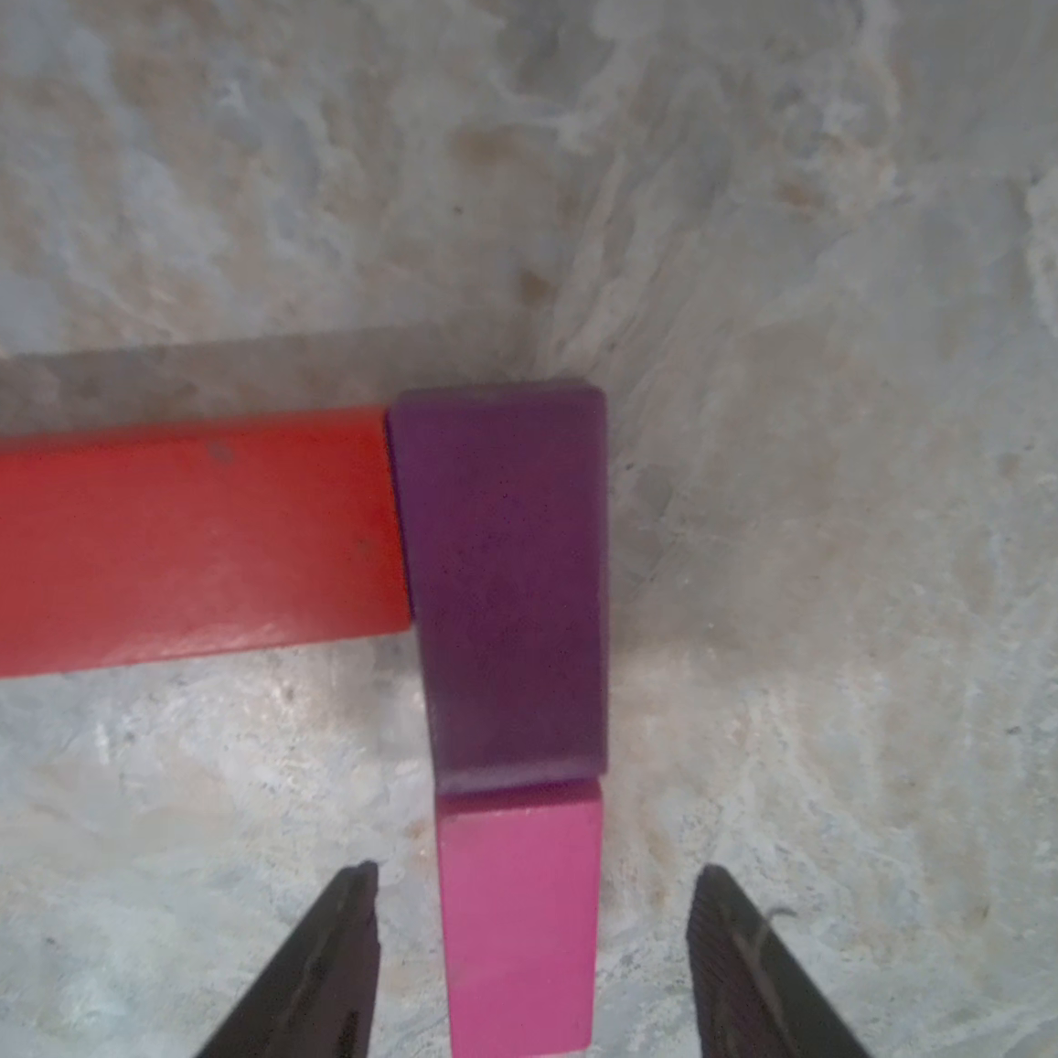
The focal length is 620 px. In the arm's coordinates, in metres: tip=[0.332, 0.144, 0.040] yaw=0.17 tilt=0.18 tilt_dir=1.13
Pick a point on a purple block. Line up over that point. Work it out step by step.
Purple block: pixel (502, 580)
Where the gripper would land: (529, 830)
Error right in the picture ≈ -0.004 m
Error up in the picture ≈ 0.044 m
Picture right, in the arm's axes = (cos(yaw), sin(yaw)) = (cos(0.17), sin(0.17)) = (0.986, 0.169)
Picture up, in the arm's axes = (-sin(yaw), cos(yaw)) = (-0.169, 0.986)
Move = error right × picture right + error up × picture up = -0.004 × (0.986, 0.169) + 0.044 × (-0.169, 0.986) = (-0.011, 0.043) m
Goal = tip + move = (0.332, 0.144) + (-0.011, 0.043) = (0.321, 0.187) m
Length of the move = √((-0.011)² + 0.043²) = 0.044 m
Already lined up (within 0.02 m)? 0.044 ≥ 0.02, so no
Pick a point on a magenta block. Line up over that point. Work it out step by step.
Magenta block: pixel (520, 909)
Where the gripper would land: (529, 830)
Error right in the picture ≈ -0.001 m
Error up in the picture ≈ -0.017 m
Picture right, in the arm's axes = (cos(yaw), sin(yaw)) = (cos(0.17), sin(0.17)) = (0.986, 0.169)
Picture up, in the arm's axes = (-sin(yaw), cos(yaw)) = (-0.169, 0.986)
Move = error right × picture right + error up × picture up = -0.001 × (0.986, 0.169) + (-0.017) × (-0.169, 0.986) = (0.002, -0.017) m
Goal = tip + move = (0.332, 0.144) + (0.002, -0.017) = (0.334, 0.127) m
Length of the move = √(0.002² + (-0.017)²) = 0.017 m
Already lined up (within 0.02 m)? 0.017 < 0.02, so yes
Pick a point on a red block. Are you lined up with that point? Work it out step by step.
Red block: pixel (154, 548)
Where the gripper would land: (529, 830)
Error right in the picture ≈ -0.051 m
Error up in the picture ≈ 0.050 m
Picture right, in the arm's axes = (cos(yaw), sin(yaw)) = (cos(0.17), sin(0.17)) = (0.986, 0.169)
Picture up, in the arm's axes = (-sin(yaw), cos(yaw)) = (-0.169, 0.986)
Move = error right × picture right + error up × picture up = -0.051 × (0.986, 0.169) + 0.050 × (-0.169, 0.986) = (-0.059, 0.041) m
Goal = tip + move = (0.332, 0.144) + (-0.059, 0.041) = (0.273, 0.185) m
Length of the move = √((-0.059)² + 0.041²) = 0.072 m
Lined up (within 0.02 m)? 0.072 ≥ 0.02, so no
